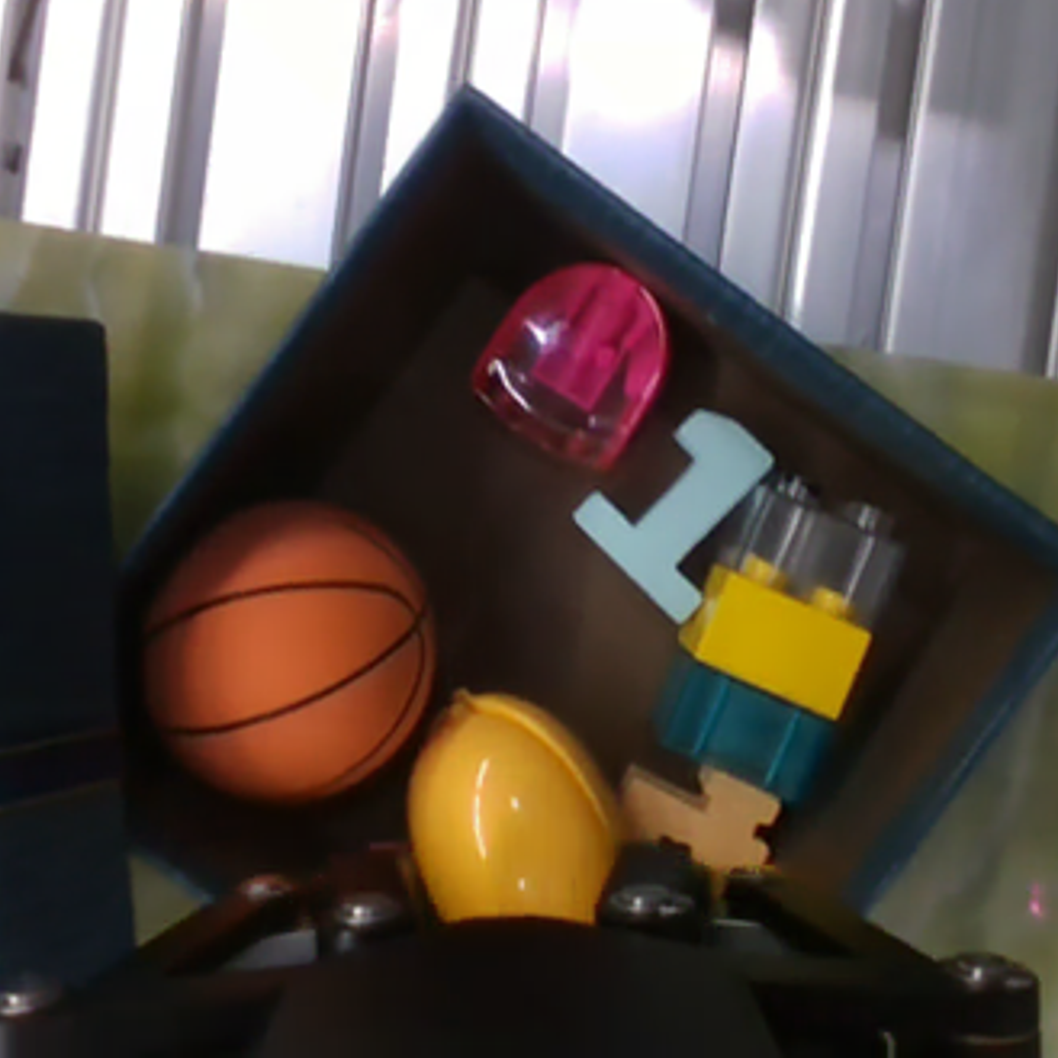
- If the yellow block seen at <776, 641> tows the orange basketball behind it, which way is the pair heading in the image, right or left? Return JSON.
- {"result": "right"}
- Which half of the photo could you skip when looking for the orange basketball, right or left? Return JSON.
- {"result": "right"}
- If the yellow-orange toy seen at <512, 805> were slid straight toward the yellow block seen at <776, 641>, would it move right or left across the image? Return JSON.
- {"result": "right"}
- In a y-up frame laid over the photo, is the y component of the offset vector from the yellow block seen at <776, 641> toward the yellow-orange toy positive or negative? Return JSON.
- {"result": "negative"}
